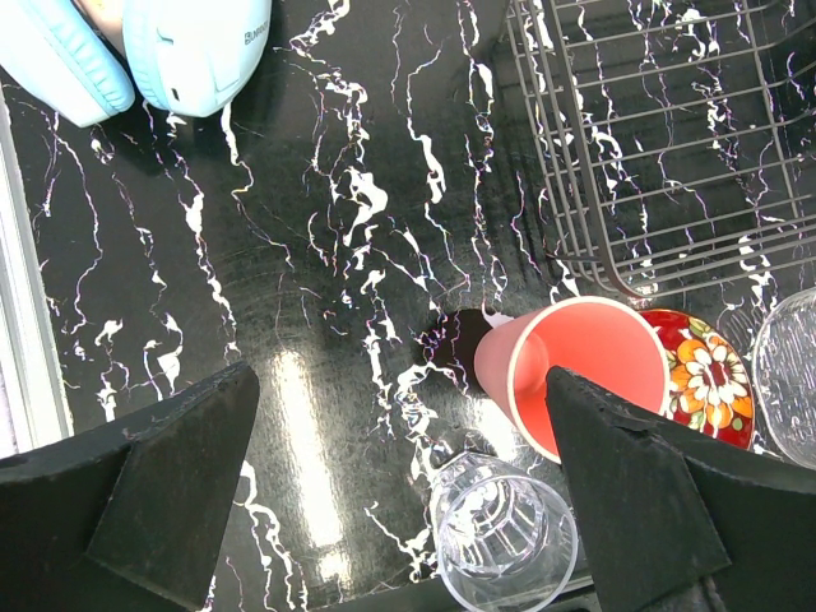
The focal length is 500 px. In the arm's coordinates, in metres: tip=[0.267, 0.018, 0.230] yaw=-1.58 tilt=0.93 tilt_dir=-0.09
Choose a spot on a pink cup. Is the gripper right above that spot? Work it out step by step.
Pink cup: pixel (593, 337)
Where the gripper would land: (376, 353)
Gap right in the picture: about 0.126 m
Gap up in the picture: about 0.012 m
Picture right, in the arm's axes = (cos(yaw), sin(yaw)) = (cos(-1.58), sin(-1.58)) = (-0.009, -1.000)
Picture up, in the arm's axes = (-sin(yaw), cos(yaw)) = (1.000, -0.009)
Move = gap right * picture right + gap up * picture up = 0.126 * (-0.009, -1.000) + 0.012 * (1.000, -0.009) = (0.011, -0.126) m
Goal = tip + move = (0.267, 0.018) + (0.011, -0.126) = (0.278, -0.108) m
Distance to move = sqrt(0.011^2 + (-0.126)^2) = 0.126 m
Lined up (within 0.02 m)? 0.126 >= 0.02, so no
